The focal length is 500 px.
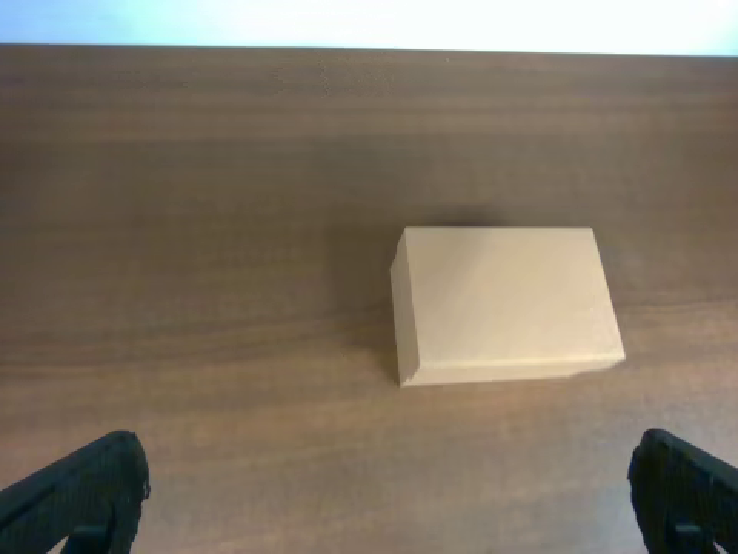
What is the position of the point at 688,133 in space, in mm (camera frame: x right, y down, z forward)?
(470, -212, 707)

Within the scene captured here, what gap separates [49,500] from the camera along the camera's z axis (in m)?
0.072

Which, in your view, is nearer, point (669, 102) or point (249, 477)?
point (249, 477)

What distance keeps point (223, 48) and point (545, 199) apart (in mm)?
465

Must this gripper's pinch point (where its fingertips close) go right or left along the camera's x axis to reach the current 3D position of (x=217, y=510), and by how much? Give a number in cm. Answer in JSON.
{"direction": "left", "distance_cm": 14.1}

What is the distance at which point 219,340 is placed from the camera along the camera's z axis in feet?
1.696

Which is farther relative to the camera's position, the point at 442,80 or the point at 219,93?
the point at 442,80

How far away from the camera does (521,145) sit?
2.167 ft

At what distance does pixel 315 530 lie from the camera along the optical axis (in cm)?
45.8

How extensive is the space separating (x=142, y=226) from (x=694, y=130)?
30.06 inches

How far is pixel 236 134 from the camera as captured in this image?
616mm

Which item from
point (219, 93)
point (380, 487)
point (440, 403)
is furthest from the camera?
point (219, 93)

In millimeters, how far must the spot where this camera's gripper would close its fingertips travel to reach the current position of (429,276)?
366

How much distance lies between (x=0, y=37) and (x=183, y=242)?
1.173ft

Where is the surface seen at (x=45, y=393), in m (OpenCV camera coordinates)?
(-0.303, 0.109, 0.480)

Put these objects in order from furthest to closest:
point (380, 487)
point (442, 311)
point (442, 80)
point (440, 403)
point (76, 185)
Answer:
point (442, 80)
point (76, 185)
point (440, 403)
point (380, 487)
point (442, 311)

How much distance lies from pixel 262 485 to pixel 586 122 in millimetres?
623

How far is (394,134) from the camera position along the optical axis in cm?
64.3

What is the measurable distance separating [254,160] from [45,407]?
1.094 feet

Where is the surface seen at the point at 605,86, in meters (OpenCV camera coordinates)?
(0.352, -0.283, 0.724)

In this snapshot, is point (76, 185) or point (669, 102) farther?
point (669, 102)

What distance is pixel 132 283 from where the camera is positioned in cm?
53.0

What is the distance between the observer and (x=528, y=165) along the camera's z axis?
0.649 meters

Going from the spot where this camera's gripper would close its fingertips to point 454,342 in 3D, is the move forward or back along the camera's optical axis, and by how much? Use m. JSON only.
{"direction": "forward", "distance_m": 0.338}

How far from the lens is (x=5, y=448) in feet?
1.504

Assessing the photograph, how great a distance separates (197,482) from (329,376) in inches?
6.08

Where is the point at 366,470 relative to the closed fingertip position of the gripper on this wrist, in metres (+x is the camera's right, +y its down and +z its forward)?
(-0.006, 0.153, 0.388)
